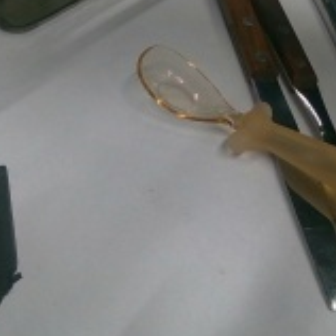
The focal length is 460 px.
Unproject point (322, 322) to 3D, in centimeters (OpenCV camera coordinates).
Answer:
(5.0, 4.9, 14.8)

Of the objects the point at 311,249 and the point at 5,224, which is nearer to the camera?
the point at 5,224

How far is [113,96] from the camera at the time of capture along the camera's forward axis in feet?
0.660

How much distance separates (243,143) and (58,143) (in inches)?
2.89

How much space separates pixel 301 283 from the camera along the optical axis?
0.510 ft

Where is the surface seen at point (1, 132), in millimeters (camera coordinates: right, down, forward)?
(-65, -14, 182)

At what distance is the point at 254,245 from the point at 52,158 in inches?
3.21

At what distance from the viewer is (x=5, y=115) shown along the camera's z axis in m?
0.188

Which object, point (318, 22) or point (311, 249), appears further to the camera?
point (318, 22)

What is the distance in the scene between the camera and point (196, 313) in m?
0.145

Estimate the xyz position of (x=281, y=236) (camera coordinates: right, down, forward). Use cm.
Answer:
(4.1, 2.5, 16.6)

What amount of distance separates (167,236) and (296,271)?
46 millimetres

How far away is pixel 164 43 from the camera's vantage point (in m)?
0.229

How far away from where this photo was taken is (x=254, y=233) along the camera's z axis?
16.6cm

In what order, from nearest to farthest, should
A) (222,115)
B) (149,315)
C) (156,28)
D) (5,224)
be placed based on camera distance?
(5,224) → (149,315) → (222,115) → (156,28)

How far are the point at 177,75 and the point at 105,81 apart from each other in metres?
0.034

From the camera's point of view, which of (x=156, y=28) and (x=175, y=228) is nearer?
(x=175, y=228)

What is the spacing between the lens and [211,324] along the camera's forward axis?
14.4cm

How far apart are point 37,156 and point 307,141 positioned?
0.104 meters

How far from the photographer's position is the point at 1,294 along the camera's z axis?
0.085 meters

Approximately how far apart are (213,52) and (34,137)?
100 millimetres

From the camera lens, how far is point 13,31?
0.221 metres

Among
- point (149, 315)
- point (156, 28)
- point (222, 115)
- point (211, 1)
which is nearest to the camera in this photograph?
point (149, 315)
